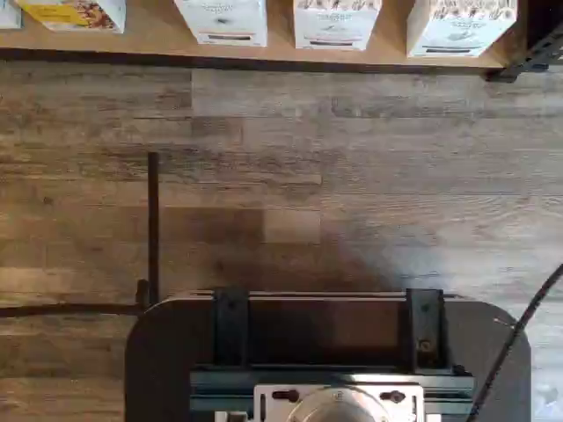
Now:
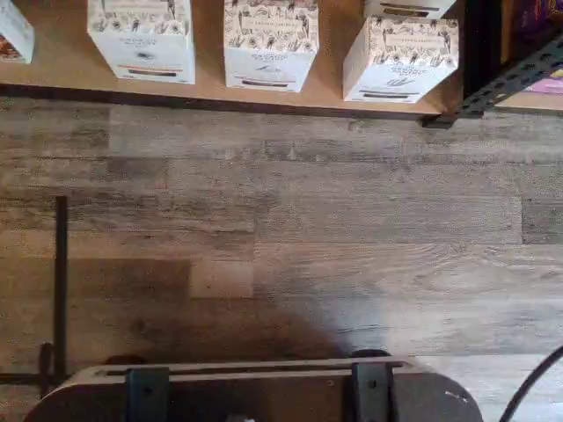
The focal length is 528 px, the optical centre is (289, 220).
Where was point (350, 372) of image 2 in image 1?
[405, 298]
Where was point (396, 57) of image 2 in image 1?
[455, 12]
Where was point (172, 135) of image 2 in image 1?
[247, 96]
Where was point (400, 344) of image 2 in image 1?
[460, 289]
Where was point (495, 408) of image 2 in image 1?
[551, 351]
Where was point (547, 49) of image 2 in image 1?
out of view
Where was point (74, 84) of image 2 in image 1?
[162, 51]
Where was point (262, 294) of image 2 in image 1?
[328, 240]
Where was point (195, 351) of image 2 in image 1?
[268, 290]
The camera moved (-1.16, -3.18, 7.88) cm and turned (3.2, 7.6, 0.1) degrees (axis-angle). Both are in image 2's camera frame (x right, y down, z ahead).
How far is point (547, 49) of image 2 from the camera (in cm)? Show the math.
Same point in image 1: out of view, so can't triangulate
Estimated depth ≈ 62.3 cm
